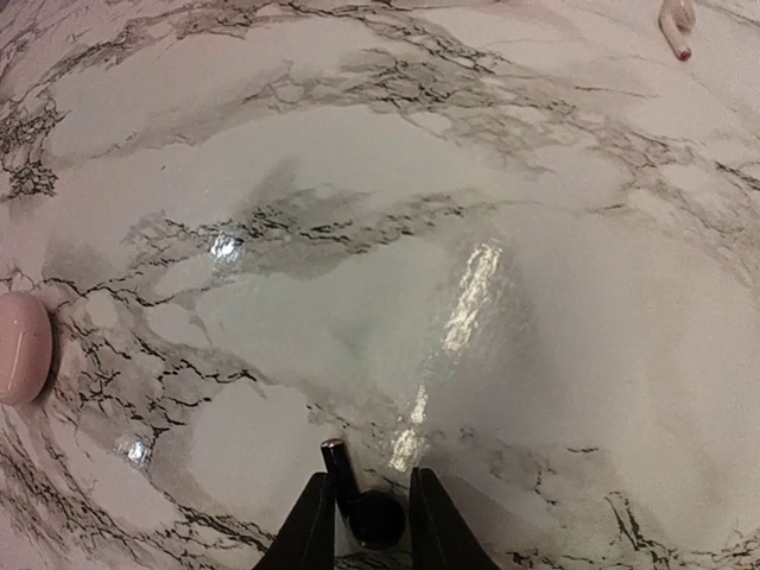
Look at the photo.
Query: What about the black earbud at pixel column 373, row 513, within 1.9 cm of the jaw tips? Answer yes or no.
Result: yes
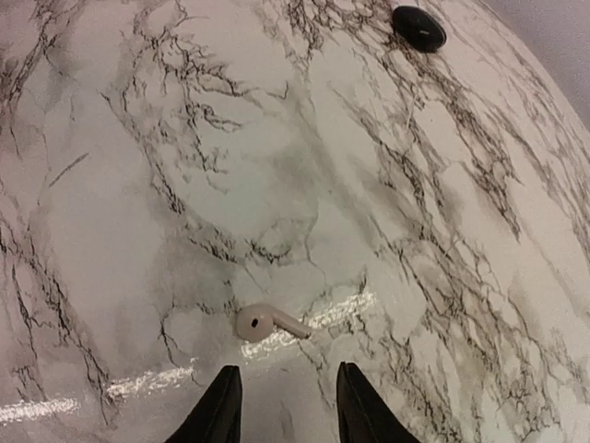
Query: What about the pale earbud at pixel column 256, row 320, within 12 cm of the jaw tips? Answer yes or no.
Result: yes
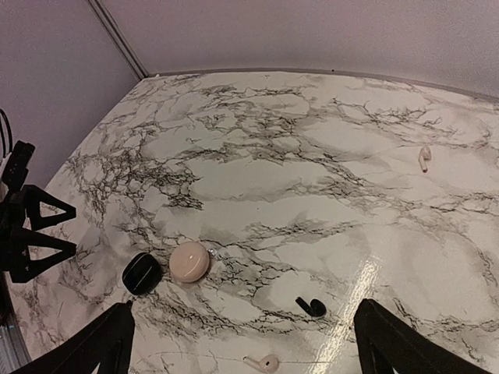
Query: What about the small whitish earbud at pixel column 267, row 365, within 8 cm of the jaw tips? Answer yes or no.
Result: no
